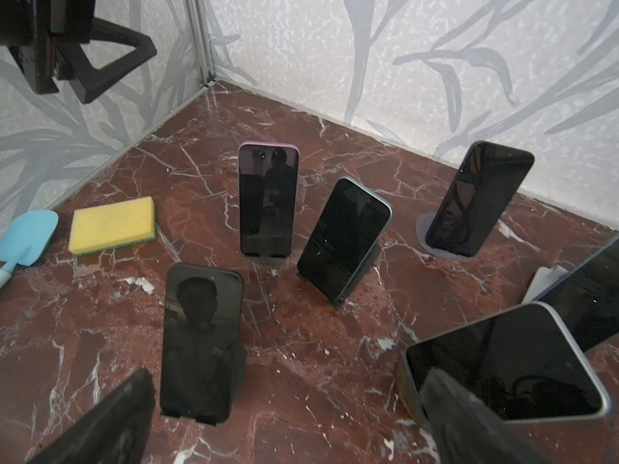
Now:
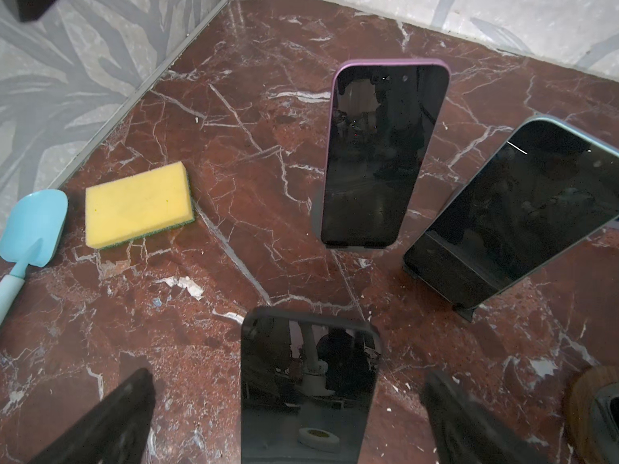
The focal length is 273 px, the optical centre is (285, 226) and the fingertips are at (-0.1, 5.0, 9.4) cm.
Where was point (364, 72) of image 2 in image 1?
[252, 148]
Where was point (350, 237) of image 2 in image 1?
[260, 250]
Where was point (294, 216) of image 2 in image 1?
[229, 239]
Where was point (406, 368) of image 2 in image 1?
[294, 343]
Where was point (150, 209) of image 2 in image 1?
[122, 227]
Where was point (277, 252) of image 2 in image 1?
[213, 263]
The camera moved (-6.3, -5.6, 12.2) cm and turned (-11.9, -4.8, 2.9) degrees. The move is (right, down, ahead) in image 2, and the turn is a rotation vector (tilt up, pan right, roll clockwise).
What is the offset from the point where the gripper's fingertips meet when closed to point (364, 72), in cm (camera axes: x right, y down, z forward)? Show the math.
In image 1: (252, 148)
Lens distortion: small
Without the rotation = (252, 148) rotated by (11.9, 4.8, -2.9) degrees = (268, 84)
Parallax in x = 268 − 364 = -96 px
Pixels from centre = 268 − 285 = -17 px
Depth = (focal length × move right − pixels from centre × move ahead) ÷ parallax = (273 × (-6.3) − (-17) × 12.2) ÷ (-96) = (-1719.9 − (-207.4)) ÷ (-96) = -1512.5 ÷ (-96) = 15.8 cm
Right of the camera ≈ 4.6 cm
Down from the camera ≈ -8.4 cm
Offset = (right, down, depth) − fingertips = (4.6, -8.4, 15.8) − (-0.1, 5.0, 9.4) = (4.7, -13.4, 6.4) cm
If I closed now, would that point be between the fingertips? no
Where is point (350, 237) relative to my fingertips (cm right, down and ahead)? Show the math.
In image 1: (260, 250)
Lens distortion: small
Without the rotation = (260, 250) rotated by (11.9, 4.8, -2.9) degrees = (283, 194)
Parallax in x = 283 − 350 = -67 px
Pixels from centre = 283 − 285 = -2 px
Depth = (focal length × move right − pixels from centre × move ahead) ÷ parallax = (273 × (-6.3) − (-2) × 12.2) ÷ (-67) = (-1719.9 − (-24.4)) ÷ (-67) = -1695.5 ÷ (-67) = 25.3 cm
Right of the camera = (x − centre x) × depth ÷ focal length = (350 − 285) × 25.3 ÷ 273 = 6.0 cm
Down from the camera = (y − centre y) × depth ÷ focal length = (237 − 226) × 25.3 ÷ 273 = 1.0 cm
Offset = (right, down, depth) − fingertips = (6.0, 1.0, 25.3) − (-0.1, 5.0, 9.4) = (6.1, -4.0, 15.9) cm
If I closed now, would that point be between the fingertips? no
